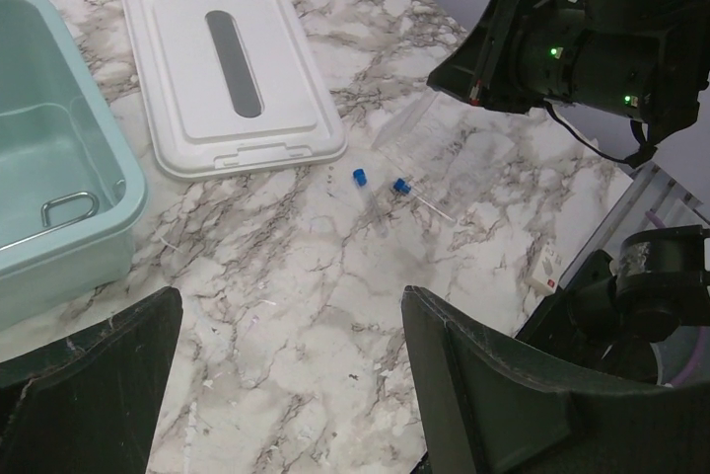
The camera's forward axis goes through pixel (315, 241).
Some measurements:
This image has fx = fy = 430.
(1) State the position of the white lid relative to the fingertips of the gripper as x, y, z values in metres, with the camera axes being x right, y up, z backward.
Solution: (-0.070, 0.152, -0.322)
